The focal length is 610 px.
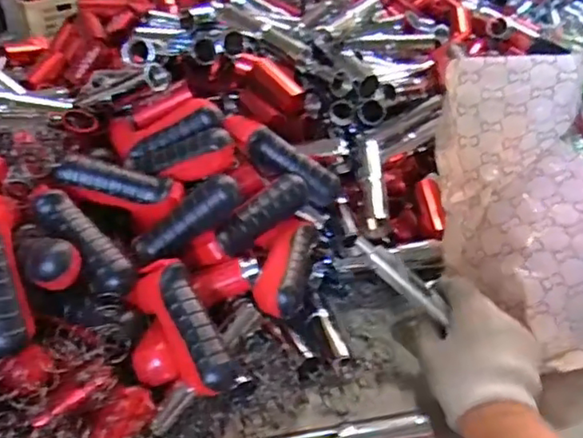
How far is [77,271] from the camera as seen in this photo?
1.582 ft

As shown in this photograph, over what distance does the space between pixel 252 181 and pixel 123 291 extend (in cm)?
15.6

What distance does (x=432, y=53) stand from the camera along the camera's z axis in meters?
0.798

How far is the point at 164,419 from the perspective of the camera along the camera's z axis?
48.1cm

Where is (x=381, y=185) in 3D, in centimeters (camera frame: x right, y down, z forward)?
(8.7, -3.2, 59.4)

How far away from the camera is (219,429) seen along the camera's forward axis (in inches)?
19.02

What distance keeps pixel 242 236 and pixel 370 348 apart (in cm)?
15.1

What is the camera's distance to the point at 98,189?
53.7 centimetres

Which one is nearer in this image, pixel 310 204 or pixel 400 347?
pixel 400 347

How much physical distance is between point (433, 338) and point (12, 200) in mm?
358

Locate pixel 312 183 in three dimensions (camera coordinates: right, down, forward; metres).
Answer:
(0.021, -0.035, 0.593)

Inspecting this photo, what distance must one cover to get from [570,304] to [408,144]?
0.290 meters

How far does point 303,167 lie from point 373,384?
0.215 meters

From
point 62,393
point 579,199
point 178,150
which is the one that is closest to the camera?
point 62,393

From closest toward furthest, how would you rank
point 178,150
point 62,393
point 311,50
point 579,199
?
point 62,393
point 579,199
point 178,150
point 311,50

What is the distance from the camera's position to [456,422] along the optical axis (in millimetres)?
429

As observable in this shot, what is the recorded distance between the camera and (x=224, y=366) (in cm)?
45.7

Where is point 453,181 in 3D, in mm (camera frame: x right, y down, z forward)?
(147, -34, 554)

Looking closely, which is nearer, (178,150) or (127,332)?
(127,332)

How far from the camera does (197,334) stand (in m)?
0.463

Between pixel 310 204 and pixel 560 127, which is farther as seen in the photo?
pixel 310 204

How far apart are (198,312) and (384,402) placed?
16.9cm

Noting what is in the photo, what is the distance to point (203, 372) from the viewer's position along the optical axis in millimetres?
448
